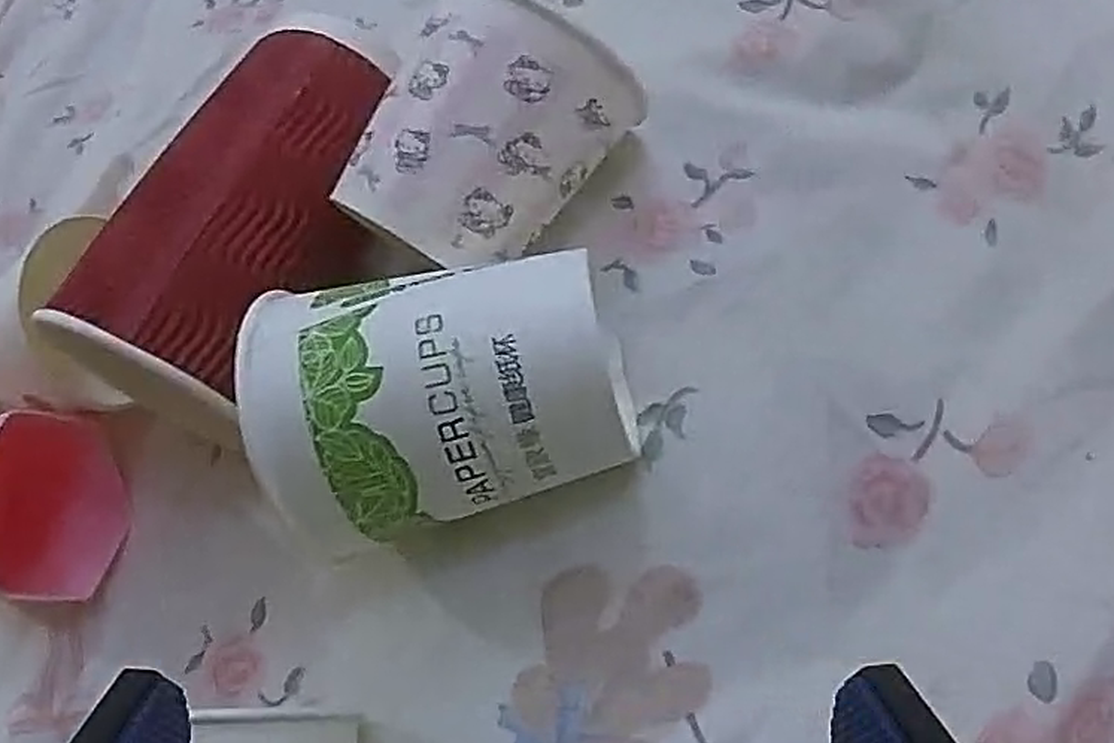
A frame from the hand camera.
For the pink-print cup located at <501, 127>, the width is 6.0 cm.
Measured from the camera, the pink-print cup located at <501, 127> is 22.3 cm away.
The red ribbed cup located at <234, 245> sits 24.2 cm from the camera.
